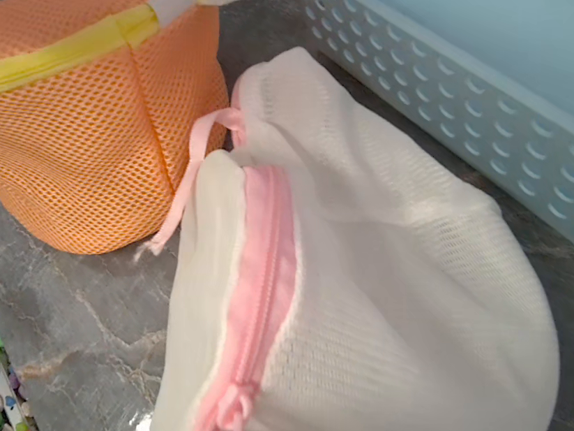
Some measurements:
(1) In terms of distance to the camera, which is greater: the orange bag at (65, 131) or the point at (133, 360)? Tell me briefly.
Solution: Looks like the point at (133, 360).
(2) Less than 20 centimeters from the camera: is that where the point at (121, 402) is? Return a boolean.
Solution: False
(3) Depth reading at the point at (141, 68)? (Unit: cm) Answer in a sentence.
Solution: The point at (141, 68) sits about 20.8 centimeters away.
